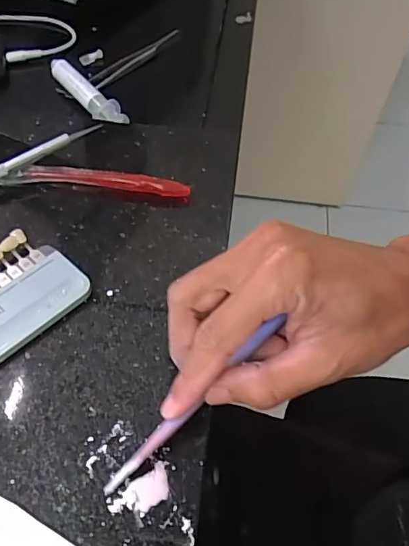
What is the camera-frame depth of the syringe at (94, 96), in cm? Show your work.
Edge pixels: (50, 62), (127, 124)
True size across the view ~ 8.5 cm
Size in the image = sqrt((127 - 50)**2 + (124 - 62)**2) = 99 px
Focal length ~ 490 px
Depth = focal length * true size / size in the image = 490 * 8.5 / 99 = 42.1 cm
